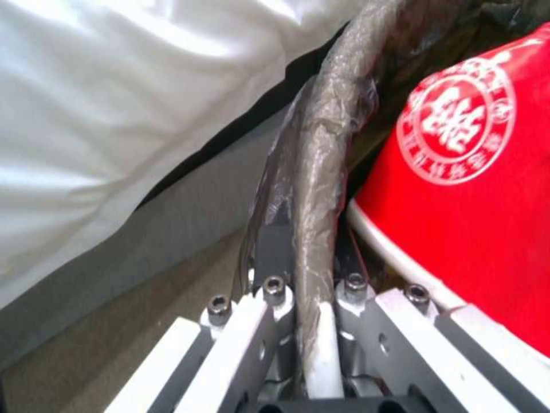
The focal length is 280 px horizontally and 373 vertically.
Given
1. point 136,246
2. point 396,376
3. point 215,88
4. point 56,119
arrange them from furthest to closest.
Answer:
point 136,246
point 215,88
point 56,119
point 396,376

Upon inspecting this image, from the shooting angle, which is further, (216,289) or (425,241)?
(216,289)

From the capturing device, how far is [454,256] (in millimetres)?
113

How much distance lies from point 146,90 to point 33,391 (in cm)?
45.4

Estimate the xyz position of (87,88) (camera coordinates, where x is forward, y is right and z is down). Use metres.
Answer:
(0.258, -0.174, -0.084)

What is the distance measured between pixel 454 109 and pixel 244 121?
44.7cm

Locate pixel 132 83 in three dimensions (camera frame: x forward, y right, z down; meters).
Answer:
(0.277, -0.142, -0.094)

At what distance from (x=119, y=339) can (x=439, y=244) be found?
562 mm

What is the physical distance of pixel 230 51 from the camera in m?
0.334

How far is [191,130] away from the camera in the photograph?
0.355 m

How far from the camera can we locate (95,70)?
0.255 metres

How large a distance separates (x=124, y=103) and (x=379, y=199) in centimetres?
26.4

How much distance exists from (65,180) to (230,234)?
388mm

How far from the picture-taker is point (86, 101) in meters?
0.262

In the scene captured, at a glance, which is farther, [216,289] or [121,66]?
[216,289]

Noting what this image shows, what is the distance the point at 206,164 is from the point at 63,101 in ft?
0.906

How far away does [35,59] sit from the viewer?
0.230m

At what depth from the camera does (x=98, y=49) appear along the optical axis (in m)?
0.249

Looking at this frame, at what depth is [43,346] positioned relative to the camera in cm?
50.2

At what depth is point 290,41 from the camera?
414mm

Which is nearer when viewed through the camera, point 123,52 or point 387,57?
point 387,57

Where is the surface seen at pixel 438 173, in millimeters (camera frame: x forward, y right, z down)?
(111, 66, -10)

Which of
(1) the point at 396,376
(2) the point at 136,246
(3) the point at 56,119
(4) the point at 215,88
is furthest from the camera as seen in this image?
(2) the point at 136,246
